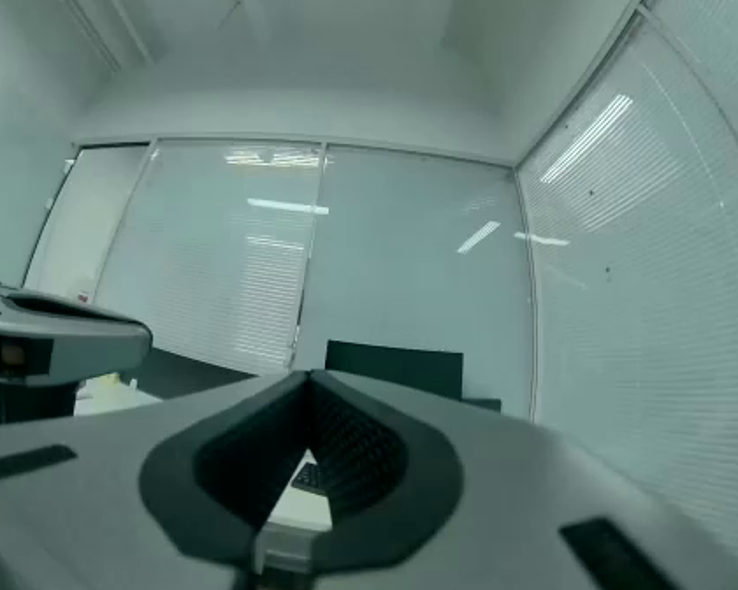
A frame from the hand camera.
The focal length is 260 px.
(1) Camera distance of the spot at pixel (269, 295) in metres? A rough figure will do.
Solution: 1.3
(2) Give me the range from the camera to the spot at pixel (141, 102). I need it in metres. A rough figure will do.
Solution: 1.4
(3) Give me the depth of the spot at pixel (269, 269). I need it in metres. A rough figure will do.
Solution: 1.3
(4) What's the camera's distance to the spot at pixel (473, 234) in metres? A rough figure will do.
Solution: 1.5
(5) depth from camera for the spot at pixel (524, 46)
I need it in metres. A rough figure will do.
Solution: 1.3
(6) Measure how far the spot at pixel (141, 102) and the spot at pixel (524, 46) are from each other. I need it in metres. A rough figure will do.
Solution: 3.1
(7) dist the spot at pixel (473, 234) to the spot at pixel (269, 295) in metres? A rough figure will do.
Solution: 1.2
